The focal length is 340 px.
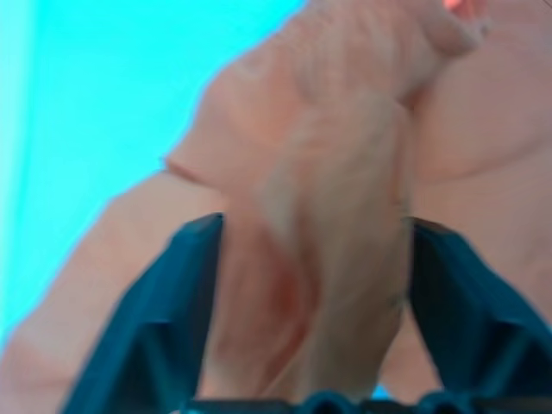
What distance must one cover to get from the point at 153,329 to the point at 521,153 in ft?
0.63

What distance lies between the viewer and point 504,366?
2.58 inches

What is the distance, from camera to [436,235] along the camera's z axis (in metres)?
0.08

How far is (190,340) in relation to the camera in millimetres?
71

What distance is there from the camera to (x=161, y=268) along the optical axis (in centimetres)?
7.1

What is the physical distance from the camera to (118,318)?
0.06 metres

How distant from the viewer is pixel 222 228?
90mm

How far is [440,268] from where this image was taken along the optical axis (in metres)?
0.08

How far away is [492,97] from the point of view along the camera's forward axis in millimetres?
179

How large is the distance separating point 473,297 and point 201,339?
0.06 meters

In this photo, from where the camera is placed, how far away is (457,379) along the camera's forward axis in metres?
0.07

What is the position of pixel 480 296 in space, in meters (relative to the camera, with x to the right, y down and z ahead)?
(0.041, 0.018, 0.067)

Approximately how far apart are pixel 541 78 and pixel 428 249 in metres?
0.17

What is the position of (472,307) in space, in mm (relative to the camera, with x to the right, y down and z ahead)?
(40, 21, 68)

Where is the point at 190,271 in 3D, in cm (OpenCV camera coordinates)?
(-1.8, 1.4, 7.2)

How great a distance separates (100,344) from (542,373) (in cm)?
7.8
